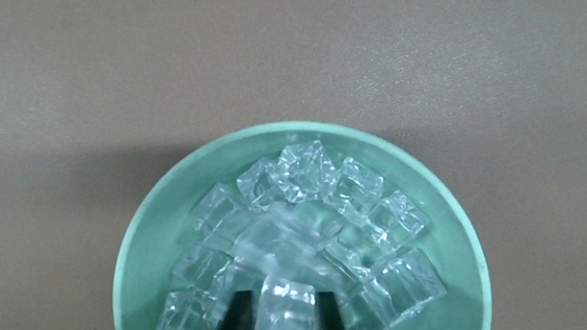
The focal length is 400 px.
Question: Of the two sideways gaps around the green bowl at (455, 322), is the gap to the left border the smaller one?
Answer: No

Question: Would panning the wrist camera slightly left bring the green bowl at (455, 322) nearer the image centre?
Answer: No

